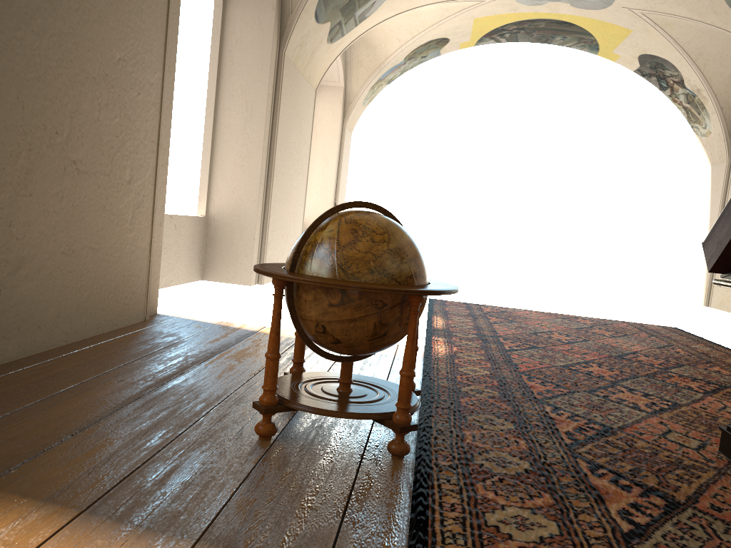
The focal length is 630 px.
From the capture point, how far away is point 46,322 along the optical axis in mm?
5134

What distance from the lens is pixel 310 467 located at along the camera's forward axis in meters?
3.35

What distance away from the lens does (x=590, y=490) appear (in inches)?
133

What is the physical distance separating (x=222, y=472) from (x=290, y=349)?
3.12 metres

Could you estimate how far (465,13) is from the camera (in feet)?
55.0

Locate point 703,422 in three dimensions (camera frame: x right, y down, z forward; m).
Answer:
(2.71, 1.08, 5.07)

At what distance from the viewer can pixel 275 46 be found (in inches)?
436

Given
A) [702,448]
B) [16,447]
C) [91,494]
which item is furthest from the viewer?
[702,448]

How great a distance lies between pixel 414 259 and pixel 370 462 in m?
1.18

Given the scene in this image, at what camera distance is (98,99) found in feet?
18.1

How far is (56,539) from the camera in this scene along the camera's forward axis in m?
2.39

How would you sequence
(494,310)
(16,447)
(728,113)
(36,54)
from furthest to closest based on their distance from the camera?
(728,113) > (494,310) > (36,54) > (16,447)

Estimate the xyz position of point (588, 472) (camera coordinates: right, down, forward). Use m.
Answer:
(1.29, 1.07, 3.65)

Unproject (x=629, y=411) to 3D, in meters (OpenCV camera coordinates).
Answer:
(2.15, 1.01, 5.15)

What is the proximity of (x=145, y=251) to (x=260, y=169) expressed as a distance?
4.63 meters

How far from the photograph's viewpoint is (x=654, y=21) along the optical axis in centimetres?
1594

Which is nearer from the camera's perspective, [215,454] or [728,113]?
[215,454]

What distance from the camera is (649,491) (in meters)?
3.45

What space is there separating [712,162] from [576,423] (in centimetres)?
1751

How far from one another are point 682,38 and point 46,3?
16.2 meters

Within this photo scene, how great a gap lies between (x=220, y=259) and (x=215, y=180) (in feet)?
4.55

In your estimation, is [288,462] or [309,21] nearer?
[288,462]

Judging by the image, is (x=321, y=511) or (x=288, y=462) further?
(x=288, y=462)
